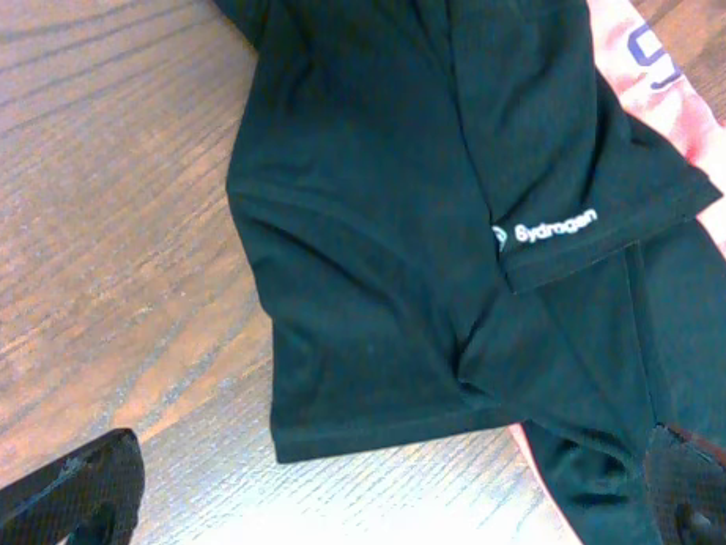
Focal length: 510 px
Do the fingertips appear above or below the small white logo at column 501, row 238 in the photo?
below

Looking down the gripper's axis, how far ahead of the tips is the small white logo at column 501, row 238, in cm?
21.5cm

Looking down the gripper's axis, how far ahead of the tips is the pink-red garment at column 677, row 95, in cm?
28.8cm

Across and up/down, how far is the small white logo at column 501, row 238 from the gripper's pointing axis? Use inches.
right 2.6in; down 1.2in

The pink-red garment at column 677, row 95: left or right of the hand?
right

